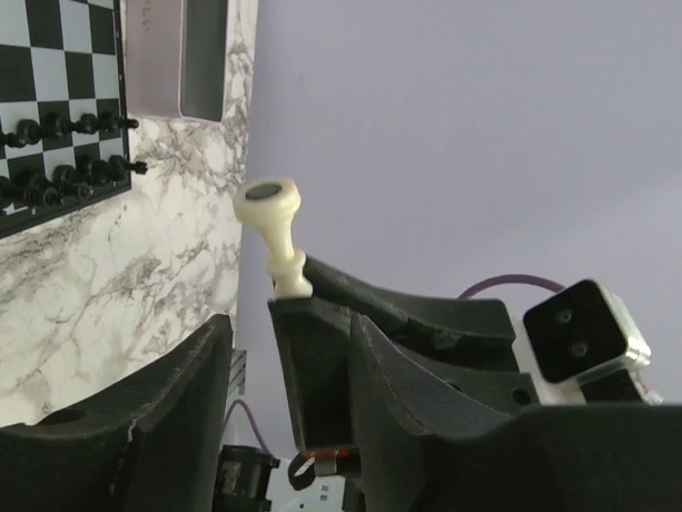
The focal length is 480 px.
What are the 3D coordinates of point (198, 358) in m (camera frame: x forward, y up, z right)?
(0.102, -0.022, -0.031)

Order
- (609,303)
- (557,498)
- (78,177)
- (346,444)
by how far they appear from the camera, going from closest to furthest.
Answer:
(557,498), (346,444), (609,303), (78,177)

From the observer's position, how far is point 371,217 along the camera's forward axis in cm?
82.4

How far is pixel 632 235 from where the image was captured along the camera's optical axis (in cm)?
78.5

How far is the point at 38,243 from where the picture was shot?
33.2 cm

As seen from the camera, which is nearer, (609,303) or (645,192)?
(609,303)

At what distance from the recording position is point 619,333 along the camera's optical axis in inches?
8.49

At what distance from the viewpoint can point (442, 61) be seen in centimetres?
76.4

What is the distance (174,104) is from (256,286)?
1.603ft

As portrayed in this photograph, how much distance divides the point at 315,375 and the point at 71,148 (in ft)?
0.887

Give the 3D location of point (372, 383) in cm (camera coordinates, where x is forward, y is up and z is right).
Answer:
(9.7, -2.6, 0.6)

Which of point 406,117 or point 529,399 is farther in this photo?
point 406,117

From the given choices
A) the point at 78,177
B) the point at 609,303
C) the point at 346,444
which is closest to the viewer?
the point at 346,444

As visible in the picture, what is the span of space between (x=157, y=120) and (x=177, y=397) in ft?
1.507

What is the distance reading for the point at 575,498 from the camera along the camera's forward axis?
0.032 meters

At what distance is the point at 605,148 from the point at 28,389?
2.656 ft

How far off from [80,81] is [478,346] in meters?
0.319

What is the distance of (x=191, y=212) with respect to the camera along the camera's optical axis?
23.52 inches

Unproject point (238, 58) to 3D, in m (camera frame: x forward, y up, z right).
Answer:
(0.700, 0.289, -0.151)

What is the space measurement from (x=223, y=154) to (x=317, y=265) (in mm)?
567

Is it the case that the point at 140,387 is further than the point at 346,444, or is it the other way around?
the point at 346,444

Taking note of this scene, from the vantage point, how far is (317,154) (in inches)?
32.01

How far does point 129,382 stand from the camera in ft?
0.293
